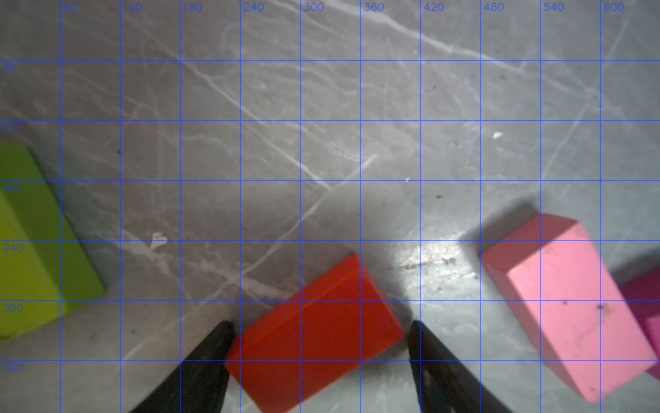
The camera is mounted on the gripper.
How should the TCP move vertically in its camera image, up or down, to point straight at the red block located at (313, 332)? In the picture, up.
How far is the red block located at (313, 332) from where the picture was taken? I'd say 8.1 cm.
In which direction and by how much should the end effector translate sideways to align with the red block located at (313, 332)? Around 0.2 cm to the left.
